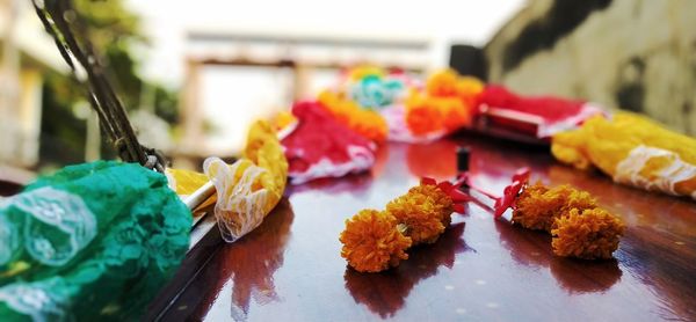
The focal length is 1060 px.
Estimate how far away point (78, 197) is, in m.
0.872
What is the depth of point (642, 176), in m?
1.414
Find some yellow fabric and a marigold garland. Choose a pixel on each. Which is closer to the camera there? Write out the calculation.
Yellow fabric: at (252, 156), depth ≈ 131.3 cm
Marigold garland: at (570, 220), depth ≈ 107.2 cm
Depths: 107.2 < 131.3
Closer: marigold garland
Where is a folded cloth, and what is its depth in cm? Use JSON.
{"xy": [539, 109], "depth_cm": 188.9}
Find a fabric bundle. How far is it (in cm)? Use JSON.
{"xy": [632, 153], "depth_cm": 143.4}
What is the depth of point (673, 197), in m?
1.370
